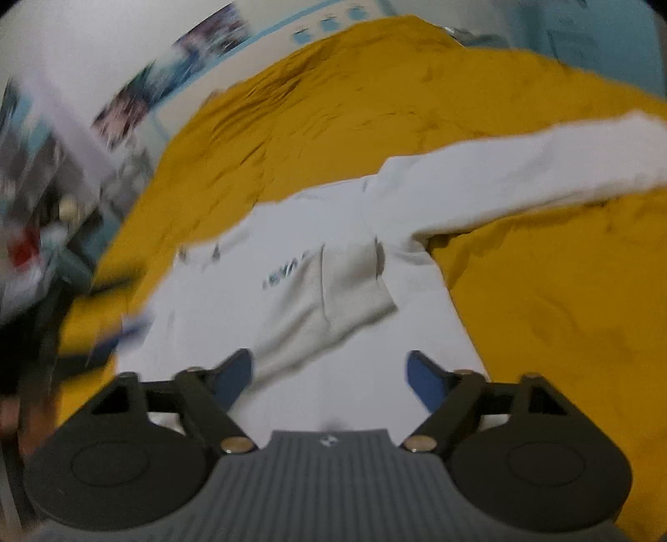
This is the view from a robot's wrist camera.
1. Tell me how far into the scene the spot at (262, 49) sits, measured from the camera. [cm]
141.4 cm
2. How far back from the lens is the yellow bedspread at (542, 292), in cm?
17.5 cm
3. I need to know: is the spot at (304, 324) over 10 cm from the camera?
Yes
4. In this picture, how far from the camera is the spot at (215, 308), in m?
0.331 m
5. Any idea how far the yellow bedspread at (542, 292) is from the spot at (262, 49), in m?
1.911 m
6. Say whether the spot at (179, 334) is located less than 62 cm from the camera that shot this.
Yes
